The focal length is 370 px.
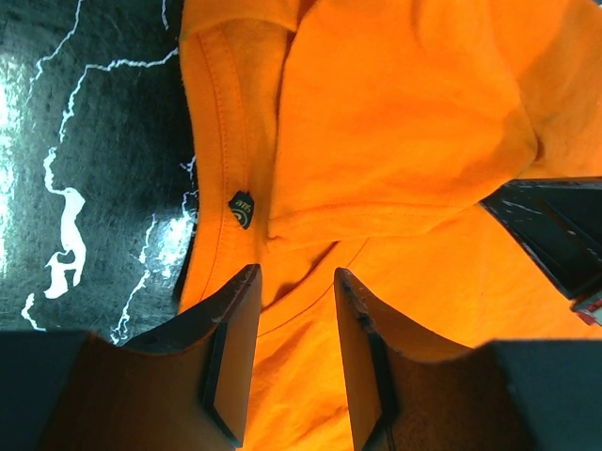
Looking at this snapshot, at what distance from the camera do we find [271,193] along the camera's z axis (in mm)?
167

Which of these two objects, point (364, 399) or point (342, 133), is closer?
point (364, 399)

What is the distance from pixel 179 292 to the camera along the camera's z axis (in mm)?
184

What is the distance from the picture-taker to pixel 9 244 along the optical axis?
0.144 m

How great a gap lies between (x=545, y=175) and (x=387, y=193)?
133 millimetres

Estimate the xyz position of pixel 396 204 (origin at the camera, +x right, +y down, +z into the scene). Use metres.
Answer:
(0.051, -0.013, 0.200)

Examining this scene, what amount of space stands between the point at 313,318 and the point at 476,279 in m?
0.142

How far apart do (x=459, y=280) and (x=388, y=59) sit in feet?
0.585

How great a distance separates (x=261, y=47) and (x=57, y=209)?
104 mm

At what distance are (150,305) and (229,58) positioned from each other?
0.121m

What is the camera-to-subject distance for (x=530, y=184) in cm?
20.3

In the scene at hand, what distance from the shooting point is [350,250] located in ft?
0.699

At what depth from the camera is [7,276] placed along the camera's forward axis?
149 mm

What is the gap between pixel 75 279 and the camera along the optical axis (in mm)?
160

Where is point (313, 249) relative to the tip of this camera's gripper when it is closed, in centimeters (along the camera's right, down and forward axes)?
(0.8, -0.8, 5.3)

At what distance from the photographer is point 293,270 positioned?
20.2 centimetres

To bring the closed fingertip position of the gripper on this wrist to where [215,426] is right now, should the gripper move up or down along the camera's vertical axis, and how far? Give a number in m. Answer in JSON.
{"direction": "down", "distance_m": 0.021}

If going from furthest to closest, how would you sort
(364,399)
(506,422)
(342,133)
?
(342,133)
(364,399)
(506,422)

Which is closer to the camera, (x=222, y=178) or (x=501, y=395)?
(x=501, y=395)

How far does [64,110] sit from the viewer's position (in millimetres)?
132

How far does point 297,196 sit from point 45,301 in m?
0.121

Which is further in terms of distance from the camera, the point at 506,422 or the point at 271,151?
the point at 271,151

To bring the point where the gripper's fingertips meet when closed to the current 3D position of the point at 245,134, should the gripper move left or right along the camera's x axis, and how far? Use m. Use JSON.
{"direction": "left", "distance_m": 0.023}

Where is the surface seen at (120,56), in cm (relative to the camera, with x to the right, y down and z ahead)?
(-6.6, -6.3, 13.2)

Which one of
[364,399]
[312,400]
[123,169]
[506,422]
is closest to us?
[506,422]

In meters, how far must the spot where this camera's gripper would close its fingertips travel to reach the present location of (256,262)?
0.046

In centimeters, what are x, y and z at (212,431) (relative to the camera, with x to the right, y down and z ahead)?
(-1.8, 4.1, 7.3)
